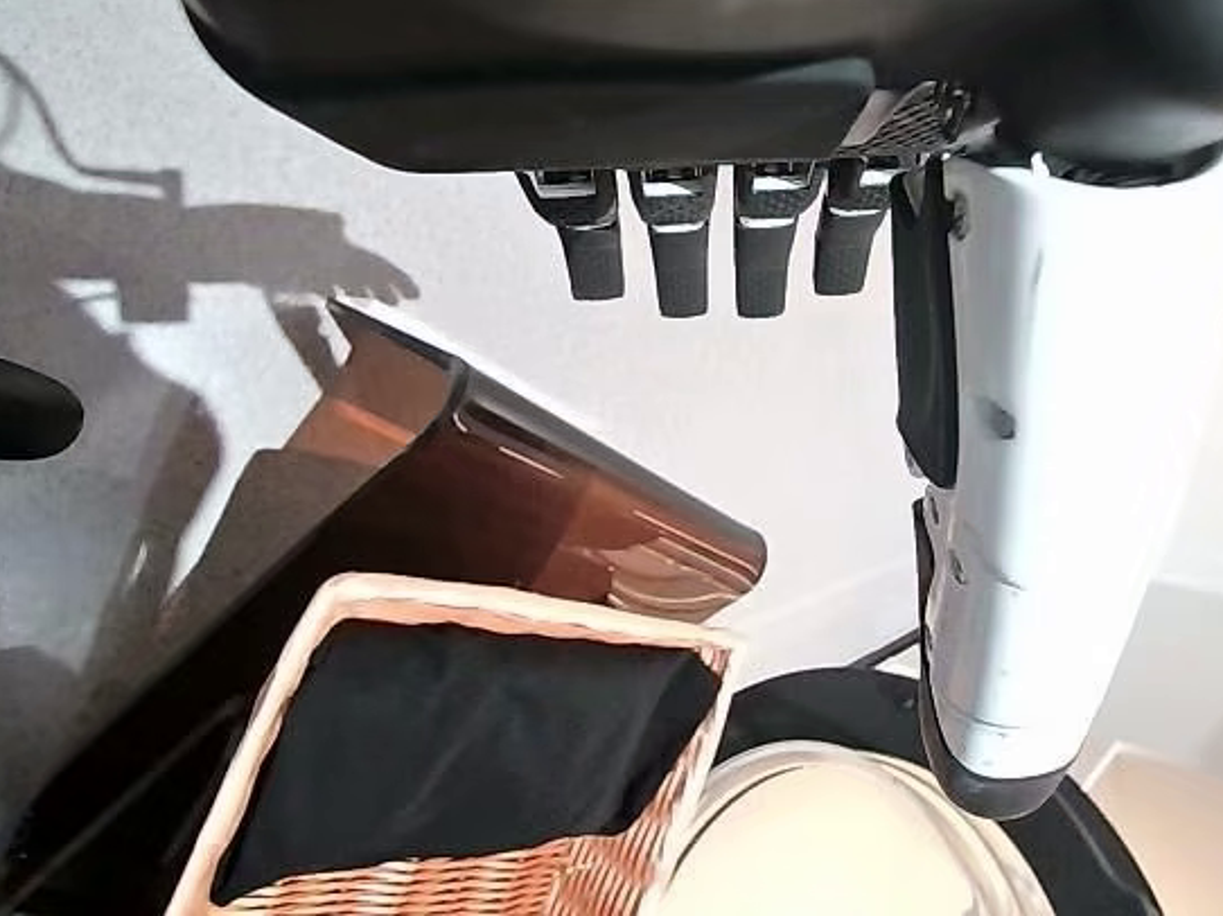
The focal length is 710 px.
Operator: what depth is the black garment located at x=432, y=741 at
Measure in meters. Digits only.
Robot: 0.296
Operator: Length of the black garment located at x=432, y=741? Measure in meters. Digits only.
Robot: 0.222
